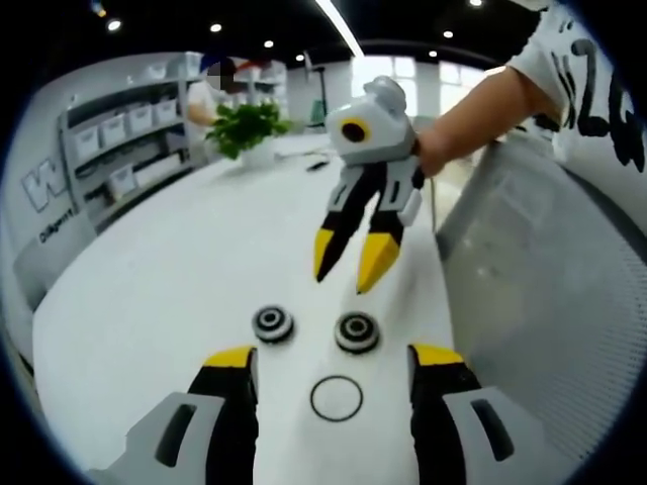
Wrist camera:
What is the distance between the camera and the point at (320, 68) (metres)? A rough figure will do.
Around 1.55 m.
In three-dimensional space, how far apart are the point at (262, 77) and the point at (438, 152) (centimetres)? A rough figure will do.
The distance is about 442 cm.
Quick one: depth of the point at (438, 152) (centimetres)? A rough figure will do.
The camera is 22 cm from the point at (438, 152).
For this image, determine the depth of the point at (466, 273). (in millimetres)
Estimated at 255 mm.
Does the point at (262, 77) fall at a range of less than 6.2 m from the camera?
yep
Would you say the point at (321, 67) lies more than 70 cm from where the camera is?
yep
